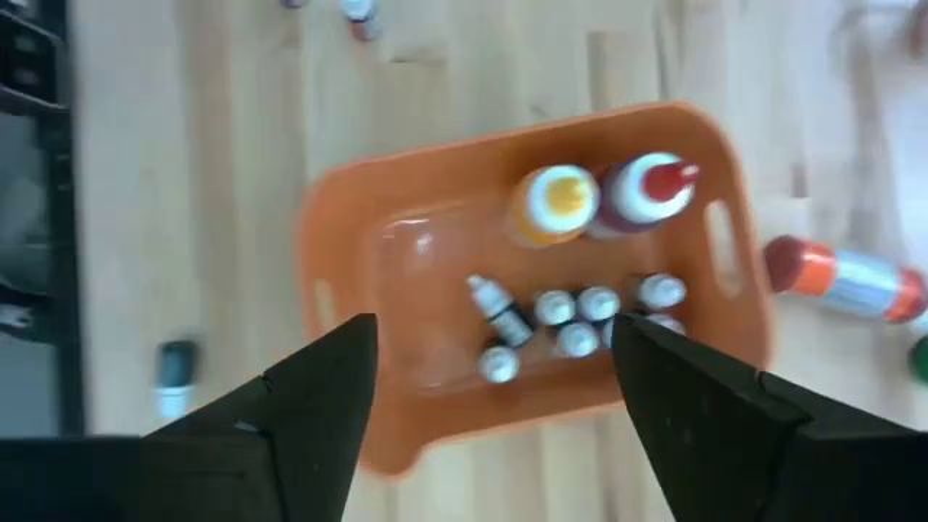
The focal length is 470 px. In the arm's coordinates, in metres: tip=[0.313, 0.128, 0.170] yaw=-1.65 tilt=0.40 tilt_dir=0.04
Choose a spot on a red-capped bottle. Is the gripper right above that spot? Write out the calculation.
Red-capped bottle: pixel (645, 196)
Where the gripper would land: (495, 303)
Error right in the picture ~ 0.059 m
Error up in the picture ~ 0.048 m
Picture right, in the arm's axes = (cos(yaw), sin(yaw)) = (cos(-1.65), sin(-1.65)) = (-0.079, -0.997)
Picture up, in the arm's axes = (-sin(yaw), cos(yaw)) = (0.997, -0.079)
Move = error right * picture right + error up * picture up = 0.059 * (-0.079, -0.997) + 0.048 * (0.997, -0.079) = (0.043, -0.063) m
Goal = tip + move = (0.313, 0.128) + (0.043, -0.063) = (0.356, 0.065) m
Distance to move = sqrt(0.043**2 + (-0.063)**2) = 0.076 m
Lined up (within 0.02 m)? 0.076 >= 0.02, so no
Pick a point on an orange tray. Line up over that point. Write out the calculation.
Orange tray: pixel (435, 247)
Where the gripper would land: (495, 303)
Error right in the picture ~ -0.036 m
Error up in the picture ~ 0.033 m
Picture right, in the arm's axes = (cos(yaw), sin(yaw)) = (cos(-1.65), sin(-1.65)) = (-0.079, -0.997)
Picture up, in the arm's axes = (-sin(yaw), cos(yaw)) = (0.997, -0.079)
Move = error right * picture right + error up * picture up = -0.036 * (-0.079, -0.997) + 0.033 * (0.997, -0.079) = (0.036, 0.033) m
Goal = tip + move = (0.313, 0.128) + (0.036, 0.033) = (0.349, 0.161) m
Distance to move = sqrt(0.036**2 + 0.033**2) = 0.049 m
Lined up before moving (within 0.02 m)? 0.049 >= 0.02, so no
